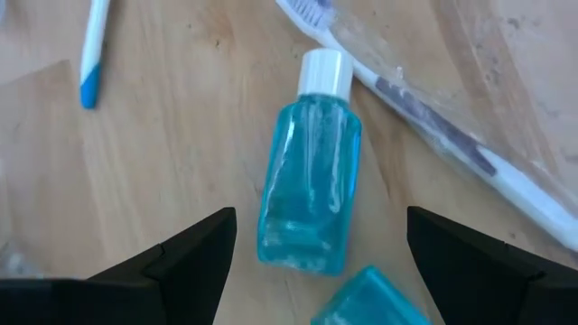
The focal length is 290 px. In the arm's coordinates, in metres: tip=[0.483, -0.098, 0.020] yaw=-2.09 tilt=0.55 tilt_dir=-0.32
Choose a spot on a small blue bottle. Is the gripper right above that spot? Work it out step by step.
Small blue bottle: at (312, 172)
Where the gripper would land: (318, 216)
Error right in the picture ≈ -0.002 m
Error up in the picture ≈ 0.016 m
Picture right, in the arm's axes = (cos(yaw), sin(yaw)) = (cos(-2.09), sin(-2.09)) = (-0.496, -0.868)
Picture up, in the arm's axes = (-sin(yaw), cos(yaw)) = (0.868, -0.496)
Move = error right * picture right + error up * picture up = -0.002 * (-0.496, -0.868) + 0.016 * (0.868, -0.496) = (0.015, -0.006) m
New position = tip + move = (0.483, -0.098) + (0.015, -0.006) = (0.498, -0.104) m
Length of the move = sqrt(0.015^2 + (-0.006)^2) = 0.016 m
Lined up (within 0.02 m)? 0.016 < 0.02, so yes
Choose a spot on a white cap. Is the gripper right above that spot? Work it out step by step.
White cap: at (326, 77)
Where the gripper would land: (318, 216)
Error right in the picture ≈ 0.004 m
Error up in the picture ≈ 0.058 m
Picture right, in the arm's axes = (cos(yaw), sin(yaw)) = (cos(-2.09), sin(-2.09)) = (-0.496, -0.868)
Picture up, in the arm's axes = (-sin(yaw), cos(yaw)) = (0.868, -0.496)
Move = error right * picture right + error up * picture up = 0.004 * (-0.496, -0.868) + 0.058 * (0.868, -0.496) = (0.048, -0.032) m
New position = tip + move = (0.483, -0.098) + (0.048, -0.032) = (0.531, -0.130) m
Length of the move = sqrt(0.048^2 + (-0.032)^2) = 0.058 m
Lined up (within 0.02 m)? 0.058 >= 0.02, so no
